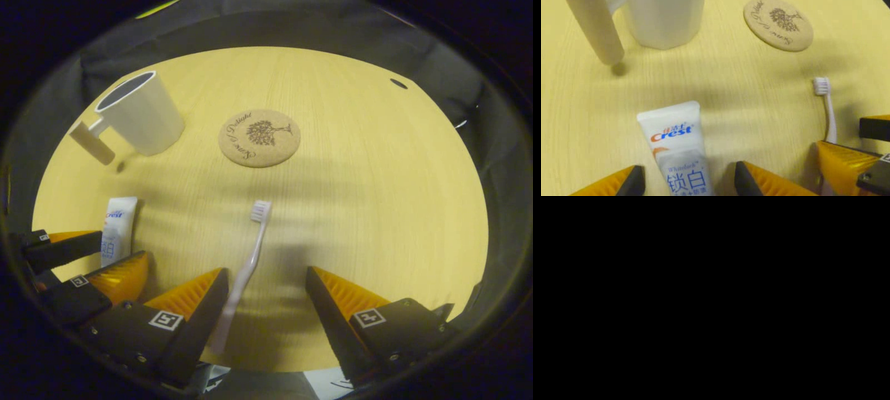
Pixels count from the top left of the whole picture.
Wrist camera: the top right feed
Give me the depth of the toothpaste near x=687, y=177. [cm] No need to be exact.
12 cm
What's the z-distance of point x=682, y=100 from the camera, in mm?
150 mm
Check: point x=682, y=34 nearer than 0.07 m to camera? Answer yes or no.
no
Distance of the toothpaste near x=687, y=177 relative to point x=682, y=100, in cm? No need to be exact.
7 cm
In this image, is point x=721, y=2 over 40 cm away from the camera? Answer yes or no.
no
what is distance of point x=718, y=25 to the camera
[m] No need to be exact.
0.19 m
